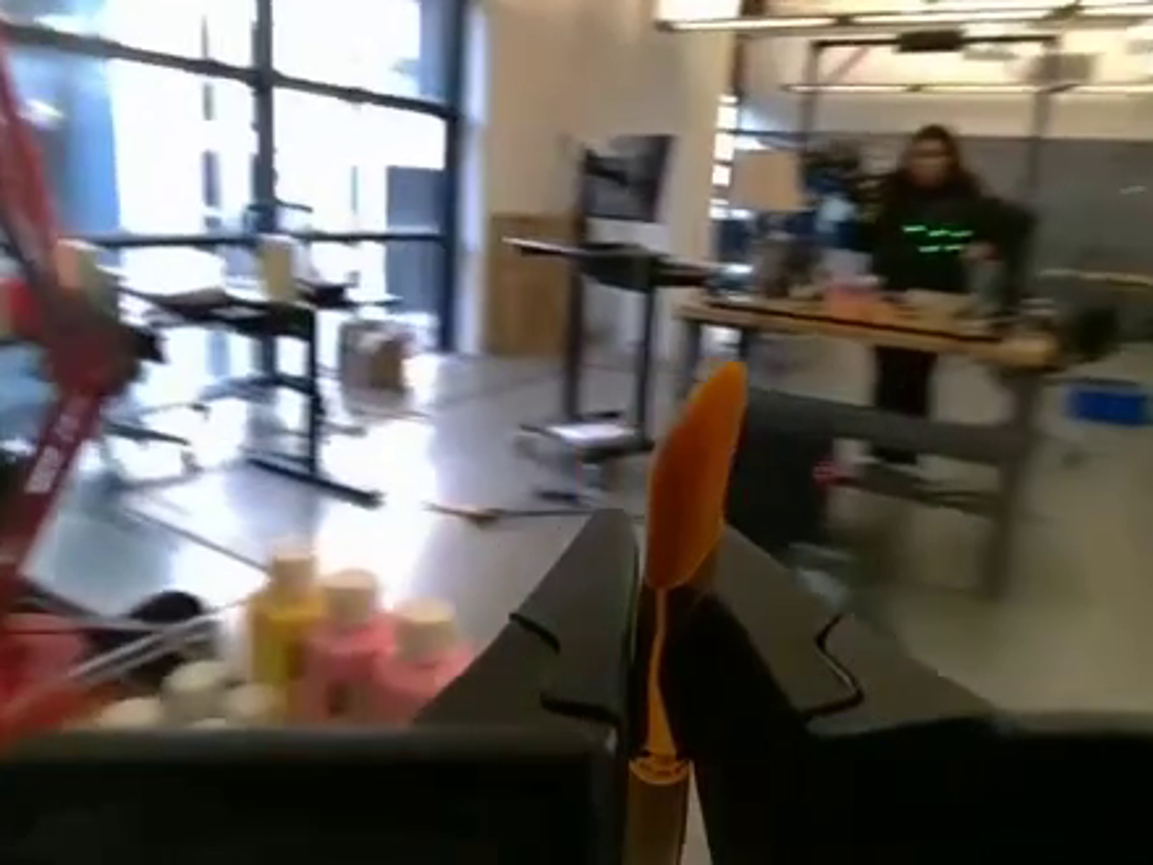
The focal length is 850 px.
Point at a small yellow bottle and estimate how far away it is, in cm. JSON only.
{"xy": [284, 612], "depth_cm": 44.5}
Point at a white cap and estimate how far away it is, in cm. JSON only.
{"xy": [347, 588], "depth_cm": 42.2}
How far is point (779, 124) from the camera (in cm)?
520.5
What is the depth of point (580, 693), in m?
0.060
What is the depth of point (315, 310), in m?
3.030
